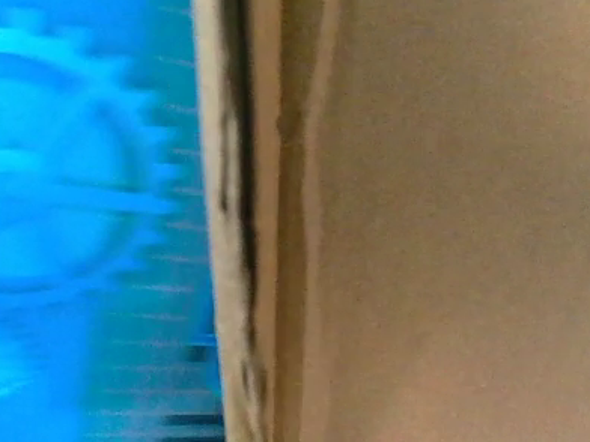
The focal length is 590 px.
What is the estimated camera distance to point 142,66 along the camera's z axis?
0.473 metres

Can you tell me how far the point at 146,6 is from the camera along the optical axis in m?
0.451

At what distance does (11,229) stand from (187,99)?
0.193 m

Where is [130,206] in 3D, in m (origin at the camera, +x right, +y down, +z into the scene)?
(-0.151, -0.013, 0.532)

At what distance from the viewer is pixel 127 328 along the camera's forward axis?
60.2 centimetres

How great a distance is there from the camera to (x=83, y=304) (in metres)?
0.568

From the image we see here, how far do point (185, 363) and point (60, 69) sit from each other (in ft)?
1.138

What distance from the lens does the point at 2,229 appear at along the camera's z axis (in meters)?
0.501

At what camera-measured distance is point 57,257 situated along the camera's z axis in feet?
1.748

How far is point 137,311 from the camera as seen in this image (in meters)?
0.594

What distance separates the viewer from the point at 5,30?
42.5cm

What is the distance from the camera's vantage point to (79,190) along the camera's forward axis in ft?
1.664

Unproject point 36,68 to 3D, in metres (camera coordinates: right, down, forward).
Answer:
(-0.197, -0.116, 0.446)

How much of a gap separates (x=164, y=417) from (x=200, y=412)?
0.147 ft

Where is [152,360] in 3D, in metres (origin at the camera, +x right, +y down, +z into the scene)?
(-0.158, 0.155, 0.635)

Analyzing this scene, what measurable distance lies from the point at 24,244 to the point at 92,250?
60mm

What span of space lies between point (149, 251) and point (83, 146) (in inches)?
4.87
